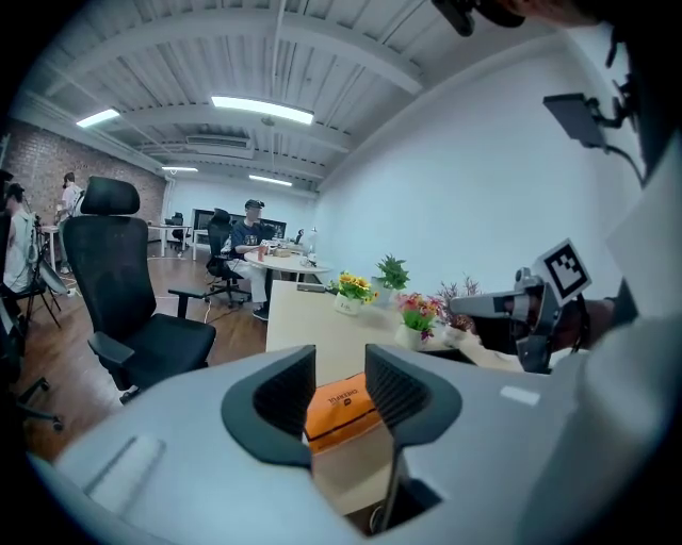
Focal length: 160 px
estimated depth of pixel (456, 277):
929mm
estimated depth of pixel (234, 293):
1982mm
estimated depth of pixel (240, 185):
3815mm
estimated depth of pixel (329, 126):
2186mm
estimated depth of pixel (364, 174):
2221mm
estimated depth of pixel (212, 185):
3487mm
